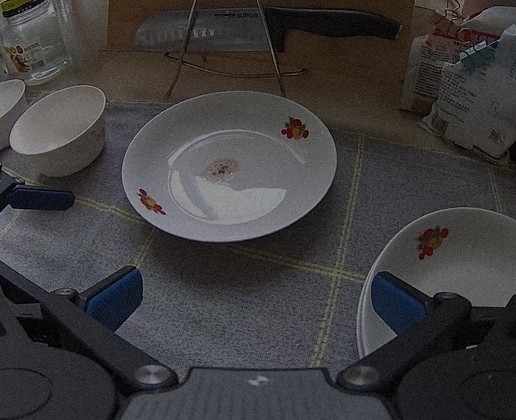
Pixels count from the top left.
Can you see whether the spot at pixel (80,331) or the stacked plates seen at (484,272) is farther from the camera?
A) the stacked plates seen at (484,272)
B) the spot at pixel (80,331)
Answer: A) the stacked plates seen at (484,272)
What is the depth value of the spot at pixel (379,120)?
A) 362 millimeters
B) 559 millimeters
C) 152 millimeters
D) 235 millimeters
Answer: A) 362 millimeters
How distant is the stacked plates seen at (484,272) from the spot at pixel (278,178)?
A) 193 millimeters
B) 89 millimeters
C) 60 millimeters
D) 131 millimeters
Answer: A) 193 millimeters
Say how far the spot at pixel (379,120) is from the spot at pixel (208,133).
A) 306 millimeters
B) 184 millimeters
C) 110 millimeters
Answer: B) 184 millimeters
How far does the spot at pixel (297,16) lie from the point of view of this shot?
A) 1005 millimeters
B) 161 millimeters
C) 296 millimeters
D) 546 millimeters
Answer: C) 296 millimeters
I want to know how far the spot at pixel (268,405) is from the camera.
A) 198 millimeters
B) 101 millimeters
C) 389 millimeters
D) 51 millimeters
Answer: D) 51 millimeters
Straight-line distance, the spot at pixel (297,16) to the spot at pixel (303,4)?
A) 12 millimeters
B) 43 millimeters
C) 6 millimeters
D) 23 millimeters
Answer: D) 23 millimeters
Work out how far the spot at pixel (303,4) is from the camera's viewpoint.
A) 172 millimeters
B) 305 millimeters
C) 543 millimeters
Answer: B) 305 millimeters
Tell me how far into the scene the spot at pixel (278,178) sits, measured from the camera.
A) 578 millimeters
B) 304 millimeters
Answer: B) 304 millimeters
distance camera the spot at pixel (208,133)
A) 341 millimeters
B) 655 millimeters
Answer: A) 341 millimeters
